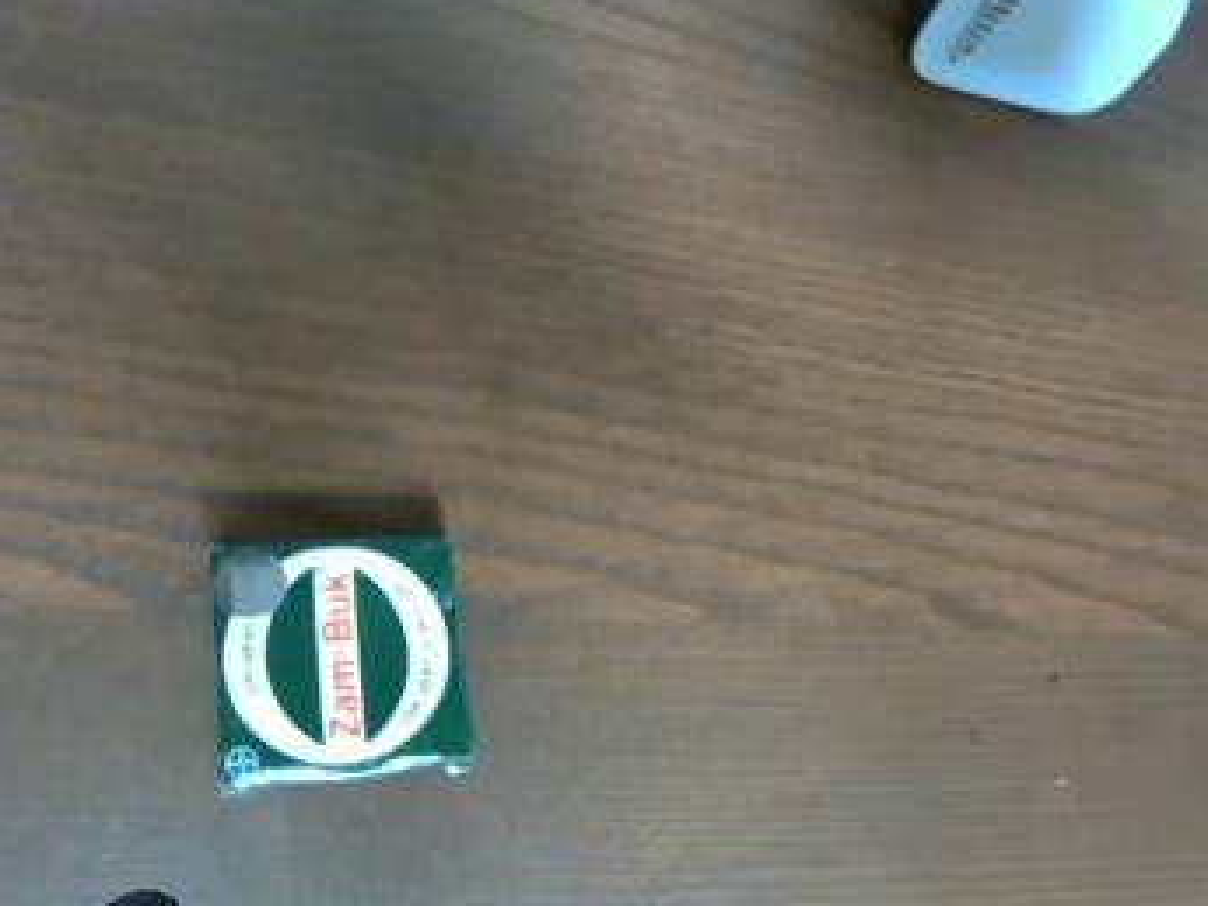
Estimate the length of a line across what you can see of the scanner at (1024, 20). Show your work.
Physical size ≈ 9.5 cm
Edges: (912, 20), (1185, 20)
Apparent size = 1185 - 912 = 273 px
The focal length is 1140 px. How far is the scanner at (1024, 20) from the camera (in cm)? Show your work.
Distance from the camera = focal length * physical size / apparent size = 1140 * 9.5 / 273 = 39.7 cm
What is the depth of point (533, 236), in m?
0.357
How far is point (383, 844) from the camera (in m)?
0.313
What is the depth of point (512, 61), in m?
0.364
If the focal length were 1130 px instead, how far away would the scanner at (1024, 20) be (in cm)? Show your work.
Distance from the camera = focal length * physical size / apparent size = 1130 * 9.5 / 273 = 39.3 cm
